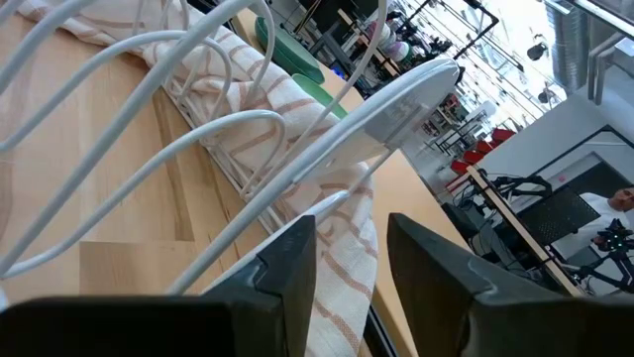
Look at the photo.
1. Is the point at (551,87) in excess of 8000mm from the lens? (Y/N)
N
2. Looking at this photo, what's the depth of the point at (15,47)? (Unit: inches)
Somewhere near 11.1in.
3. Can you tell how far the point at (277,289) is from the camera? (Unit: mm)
The depth is 61mm.
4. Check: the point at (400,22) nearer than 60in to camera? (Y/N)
N
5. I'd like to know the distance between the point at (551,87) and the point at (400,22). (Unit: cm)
They're about 238.1cm apart.
